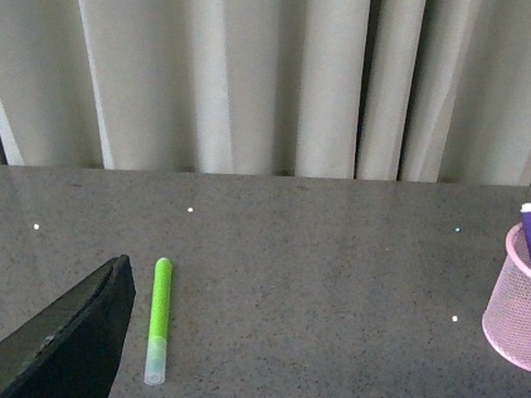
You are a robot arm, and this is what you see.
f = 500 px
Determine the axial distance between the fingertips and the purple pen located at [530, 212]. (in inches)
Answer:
10.2 in
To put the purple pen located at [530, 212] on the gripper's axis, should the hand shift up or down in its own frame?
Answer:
down
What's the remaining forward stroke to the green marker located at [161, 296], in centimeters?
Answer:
26.1 cm
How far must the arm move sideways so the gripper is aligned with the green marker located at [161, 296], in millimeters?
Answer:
left 121 mm
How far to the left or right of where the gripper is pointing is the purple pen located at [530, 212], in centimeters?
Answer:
right 19.2 cm
